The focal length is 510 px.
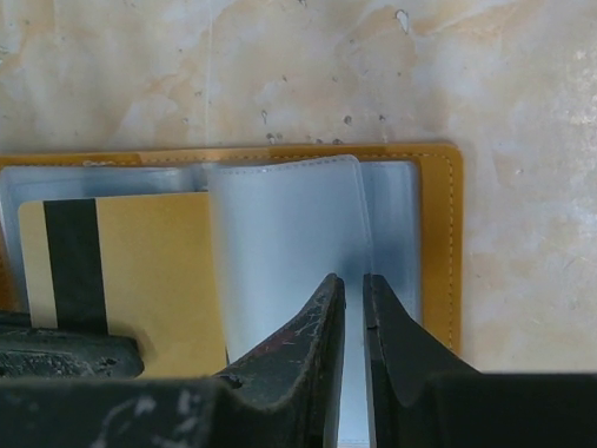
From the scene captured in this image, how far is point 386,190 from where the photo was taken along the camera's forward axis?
0.145 meters

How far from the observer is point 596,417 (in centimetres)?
3.0

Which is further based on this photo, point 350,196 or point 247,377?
point 350,196

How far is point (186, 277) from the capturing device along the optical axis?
163 mm

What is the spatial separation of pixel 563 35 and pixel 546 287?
0.234 feet

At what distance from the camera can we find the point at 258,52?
0.503 feet

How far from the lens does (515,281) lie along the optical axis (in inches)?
5.74

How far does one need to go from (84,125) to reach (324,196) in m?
0.087

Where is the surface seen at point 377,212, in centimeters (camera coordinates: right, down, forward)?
(2.3, -0.3, 14.7)

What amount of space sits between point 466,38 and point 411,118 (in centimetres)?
2.6

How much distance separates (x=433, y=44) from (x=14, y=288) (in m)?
0.170

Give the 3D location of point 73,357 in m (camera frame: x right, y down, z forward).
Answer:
(-0.063, 0.038, 0.156)

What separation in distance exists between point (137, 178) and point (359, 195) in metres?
0.072

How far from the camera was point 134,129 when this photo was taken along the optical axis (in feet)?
0.569

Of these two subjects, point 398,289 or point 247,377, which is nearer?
point 247,377

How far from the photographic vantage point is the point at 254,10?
0.494ft

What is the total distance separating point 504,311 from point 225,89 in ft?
0.359

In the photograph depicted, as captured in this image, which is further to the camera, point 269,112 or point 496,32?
point 269,112

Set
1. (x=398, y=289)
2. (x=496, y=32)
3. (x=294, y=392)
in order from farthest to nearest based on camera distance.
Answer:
(x=398, y=289) → (x=496, y=32) → (x=294, y=392)

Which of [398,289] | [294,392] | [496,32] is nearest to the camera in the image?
[294,392]

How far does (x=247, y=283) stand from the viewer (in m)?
0.163

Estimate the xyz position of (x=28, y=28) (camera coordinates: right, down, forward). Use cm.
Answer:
(-8.7, -6.3, 17.6)

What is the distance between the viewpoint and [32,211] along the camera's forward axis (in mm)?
160
